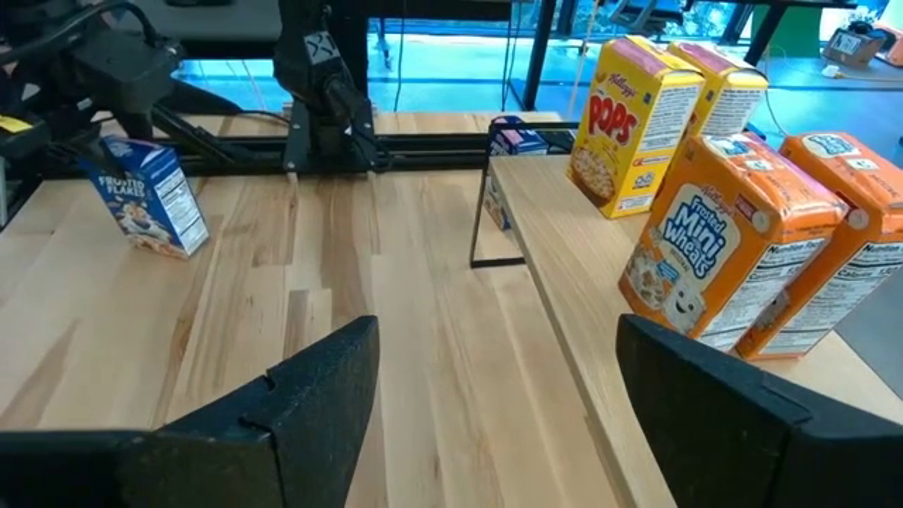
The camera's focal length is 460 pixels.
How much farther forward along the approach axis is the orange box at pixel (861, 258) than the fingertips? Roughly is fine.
11 cm.
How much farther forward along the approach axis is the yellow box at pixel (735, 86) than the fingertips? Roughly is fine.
24 cm.
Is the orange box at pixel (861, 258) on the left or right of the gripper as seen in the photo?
Right.
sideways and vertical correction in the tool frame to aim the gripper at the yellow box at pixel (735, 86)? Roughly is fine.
Right by 18 cm; up by 5 cm.
